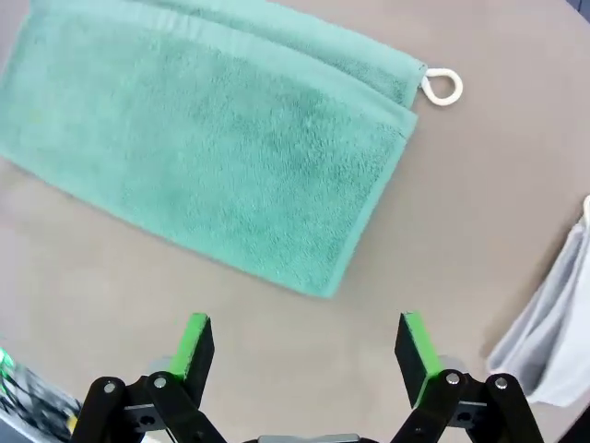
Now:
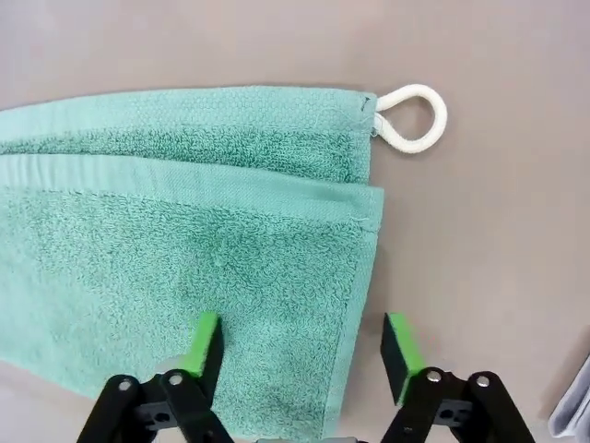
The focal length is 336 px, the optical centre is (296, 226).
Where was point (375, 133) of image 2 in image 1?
[420, 86]
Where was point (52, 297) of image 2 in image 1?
[144, 121]
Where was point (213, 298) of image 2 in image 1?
[291, 148]
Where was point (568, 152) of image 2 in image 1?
[526, 141]
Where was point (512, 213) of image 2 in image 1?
[483, 161]
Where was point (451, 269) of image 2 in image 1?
[441, 180]
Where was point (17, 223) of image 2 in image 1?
[142, 57]
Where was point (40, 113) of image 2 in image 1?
out of view
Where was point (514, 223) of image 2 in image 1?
[484, 168]
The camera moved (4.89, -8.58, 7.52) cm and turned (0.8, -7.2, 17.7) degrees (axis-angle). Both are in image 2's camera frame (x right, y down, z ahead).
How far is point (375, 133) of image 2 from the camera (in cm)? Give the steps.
Same point in image 1: (420, 86)
Lens distortion: too large to triangulate
Estimated depth ≈ 12.9 cm
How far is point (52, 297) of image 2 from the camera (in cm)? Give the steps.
Same point in image 1: (144, 121)
Lens distortion: too large to triangulate
Estimated depth ≈ 16.7 cm
